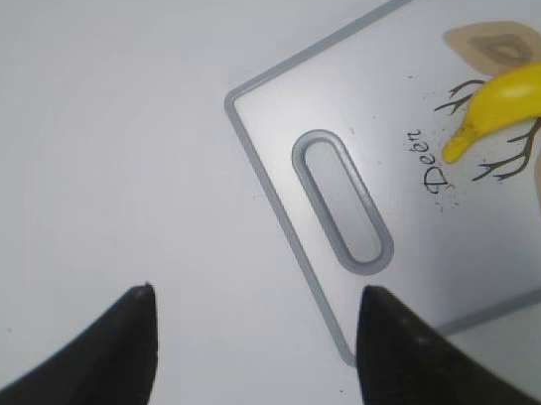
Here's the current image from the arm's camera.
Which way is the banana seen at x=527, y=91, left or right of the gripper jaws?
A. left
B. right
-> B
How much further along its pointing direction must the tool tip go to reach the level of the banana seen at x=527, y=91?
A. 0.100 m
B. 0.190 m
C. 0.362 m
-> B
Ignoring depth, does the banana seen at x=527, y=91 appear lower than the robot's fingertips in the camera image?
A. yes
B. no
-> B
